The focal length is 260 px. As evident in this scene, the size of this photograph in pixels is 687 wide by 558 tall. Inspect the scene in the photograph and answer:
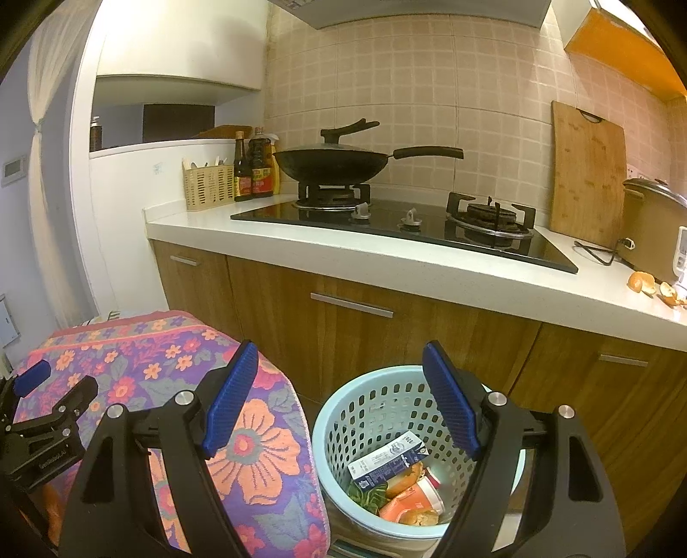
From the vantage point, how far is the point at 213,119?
1098 millimetres

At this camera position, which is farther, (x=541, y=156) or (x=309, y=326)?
(x=541, y=156)

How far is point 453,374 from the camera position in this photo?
8.4cm

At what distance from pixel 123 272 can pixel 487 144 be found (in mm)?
1232

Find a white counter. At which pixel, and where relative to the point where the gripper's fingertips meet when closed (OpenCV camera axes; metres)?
[429, 266], offset (0.113, -0.053, 0.205)

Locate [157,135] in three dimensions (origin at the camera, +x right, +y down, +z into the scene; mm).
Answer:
(-846, -655, 852)

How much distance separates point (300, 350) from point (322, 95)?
938mm

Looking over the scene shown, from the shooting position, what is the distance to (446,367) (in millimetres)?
88

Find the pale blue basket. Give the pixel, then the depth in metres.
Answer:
(343,412), 0.343 metres

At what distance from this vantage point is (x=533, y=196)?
0.681 metres

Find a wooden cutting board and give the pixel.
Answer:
(588, 171)

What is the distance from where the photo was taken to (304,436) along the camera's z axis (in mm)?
231

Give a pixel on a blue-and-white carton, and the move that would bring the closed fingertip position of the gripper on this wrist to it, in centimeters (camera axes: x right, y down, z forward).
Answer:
(386,462), offset (7.2, 26.8, 23.1)

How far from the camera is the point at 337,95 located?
0.842 metres

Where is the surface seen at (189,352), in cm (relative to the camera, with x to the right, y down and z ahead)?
(-21.2, 10.1, 31.1)

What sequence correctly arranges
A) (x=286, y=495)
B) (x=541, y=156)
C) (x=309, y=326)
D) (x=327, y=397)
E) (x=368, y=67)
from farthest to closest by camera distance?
(x=368, y=67) → (x=541, y=156) → (x=327, y=397) → (x=309, y=326) → (x=286, y=495)

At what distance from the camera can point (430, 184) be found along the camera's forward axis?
83.5cm

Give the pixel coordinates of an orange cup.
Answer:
[411,500]

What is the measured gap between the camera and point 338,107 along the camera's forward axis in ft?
2.828

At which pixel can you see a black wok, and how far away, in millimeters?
(335, 165), 586 millimeters

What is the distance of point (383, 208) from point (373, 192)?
283 mm

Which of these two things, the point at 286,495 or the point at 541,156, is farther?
the point at 541,156

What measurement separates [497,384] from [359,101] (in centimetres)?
97.1
